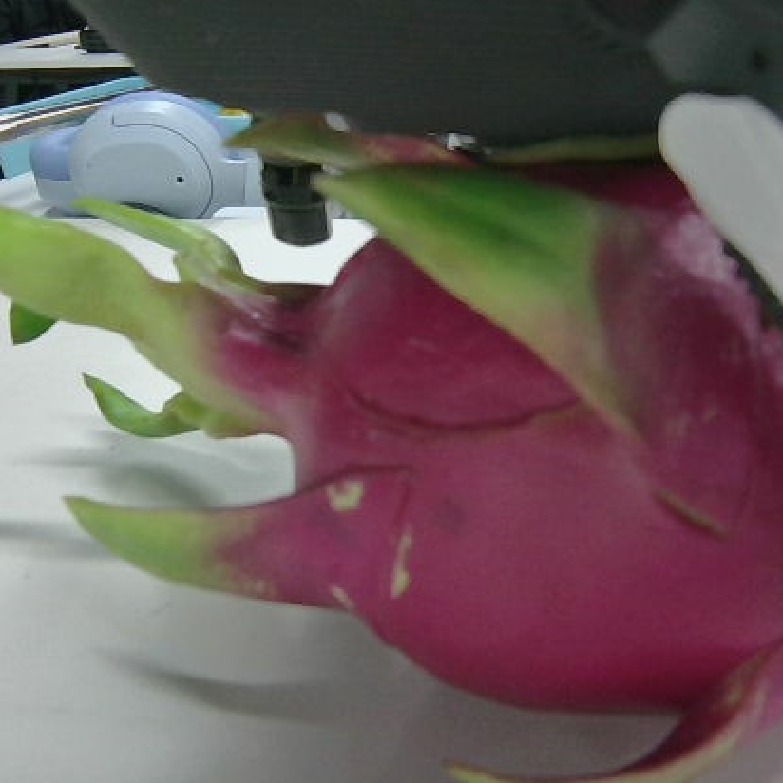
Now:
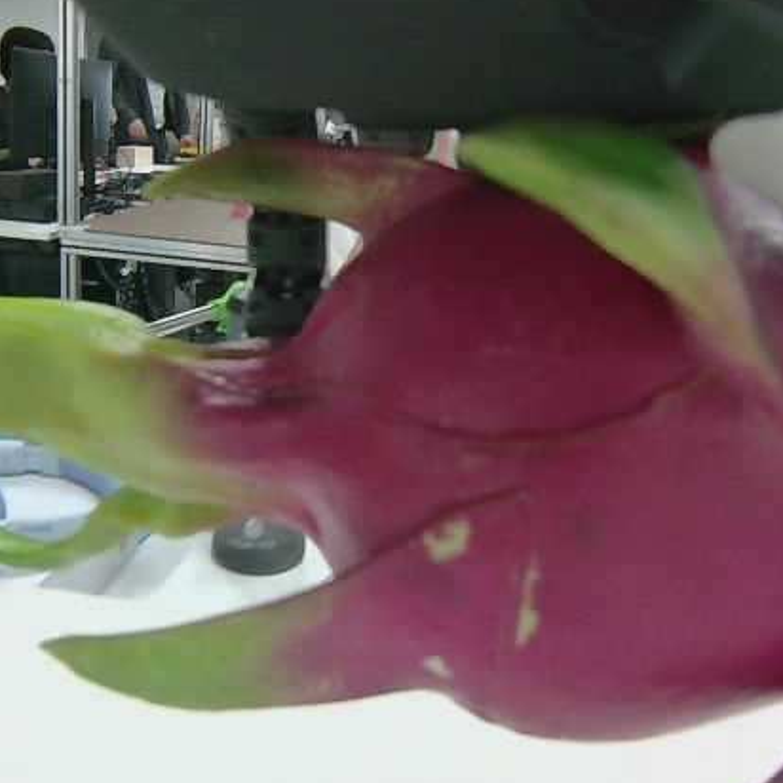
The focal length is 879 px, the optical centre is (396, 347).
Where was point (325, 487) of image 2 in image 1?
moved
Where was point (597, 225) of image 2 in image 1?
moved
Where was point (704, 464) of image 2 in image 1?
moved
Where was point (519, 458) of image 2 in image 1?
moved
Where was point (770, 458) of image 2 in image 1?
moved
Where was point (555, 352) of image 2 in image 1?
moved
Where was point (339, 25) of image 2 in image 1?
on the gripper
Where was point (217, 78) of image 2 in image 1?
on the gripper
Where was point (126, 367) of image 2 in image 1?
moved
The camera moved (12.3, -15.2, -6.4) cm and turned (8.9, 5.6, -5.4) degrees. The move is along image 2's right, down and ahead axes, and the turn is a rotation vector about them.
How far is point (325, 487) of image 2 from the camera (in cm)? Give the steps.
In image 1: it moved, so can't triangulate
Depth: about 11.2 cm
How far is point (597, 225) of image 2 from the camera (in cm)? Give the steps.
In image 1: it moved, so can't triangulate
Depth: about 9.0 cm
